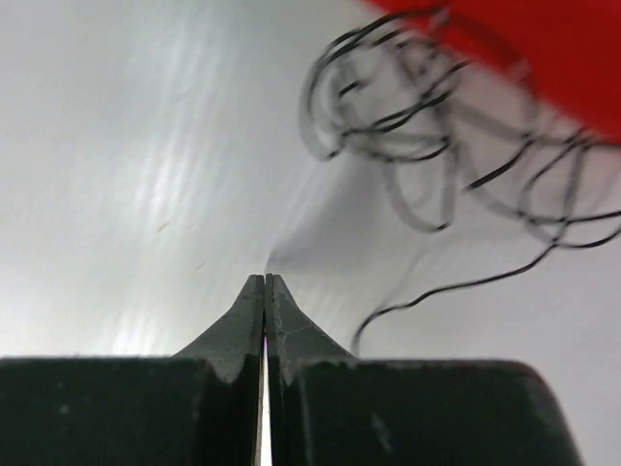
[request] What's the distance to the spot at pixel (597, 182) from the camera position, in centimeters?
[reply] 14.4cm
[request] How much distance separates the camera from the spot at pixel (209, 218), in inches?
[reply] 6.0in
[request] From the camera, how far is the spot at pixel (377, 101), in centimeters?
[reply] 13.6cm
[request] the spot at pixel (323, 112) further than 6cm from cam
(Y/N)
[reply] Y
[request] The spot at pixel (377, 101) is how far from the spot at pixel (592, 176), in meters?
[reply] 0.073m
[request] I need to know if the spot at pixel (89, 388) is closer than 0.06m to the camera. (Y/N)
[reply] Y
